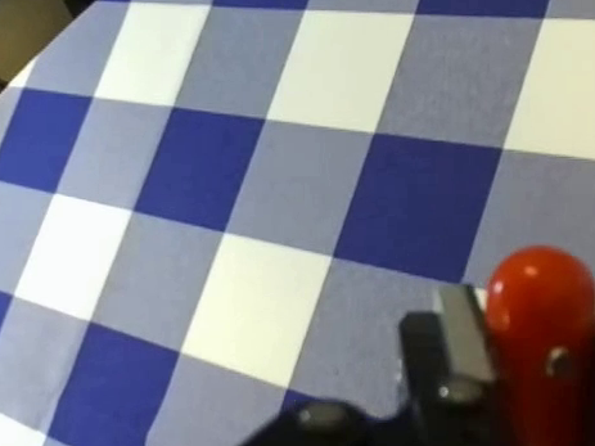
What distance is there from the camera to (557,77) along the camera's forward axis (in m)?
0.258

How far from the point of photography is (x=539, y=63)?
0.861ft

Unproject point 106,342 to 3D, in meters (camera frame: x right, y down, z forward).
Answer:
(-0.064, 0.040, 0.320)

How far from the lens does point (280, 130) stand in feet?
1.009

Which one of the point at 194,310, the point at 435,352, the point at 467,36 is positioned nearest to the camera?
the point at 435,352

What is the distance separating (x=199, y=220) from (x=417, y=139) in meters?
0.081

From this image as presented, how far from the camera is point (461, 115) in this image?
0.889ft

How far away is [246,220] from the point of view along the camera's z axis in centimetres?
30.4

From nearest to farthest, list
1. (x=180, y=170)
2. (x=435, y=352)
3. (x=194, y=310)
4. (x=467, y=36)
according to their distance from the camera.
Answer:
(x=435, y=352) → (x=467, y=36) → (x=194, y=310) → (x=180, y=170)

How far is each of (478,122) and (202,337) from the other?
0.355 feet

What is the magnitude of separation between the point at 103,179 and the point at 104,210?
1.3cm

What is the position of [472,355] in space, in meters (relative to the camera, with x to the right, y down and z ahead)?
(0.026, 0.020, 0.140)

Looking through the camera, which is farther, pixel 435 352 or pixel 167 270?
pixel 167 270

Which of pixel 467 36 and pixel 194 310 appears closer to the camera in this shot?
pixel 467 36

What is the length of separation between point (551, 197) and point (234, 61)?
0.430ft

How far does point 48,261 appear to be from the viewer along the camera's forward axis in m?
0.349

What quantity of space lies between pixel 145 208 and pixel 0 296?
0.072m

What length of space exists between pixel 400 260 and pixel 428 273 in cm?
1.0

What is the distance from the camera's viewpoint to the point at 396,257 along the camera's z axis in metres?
0.268

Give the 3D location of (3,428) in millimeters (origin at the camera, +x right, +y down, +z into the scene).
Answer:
(-103, 72, 334)

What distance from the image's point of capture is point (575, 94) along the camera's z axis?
253 millimetres

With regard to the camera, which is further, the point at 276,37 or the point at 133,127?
the point at 133,127

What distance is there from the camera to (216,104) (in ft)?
1.075
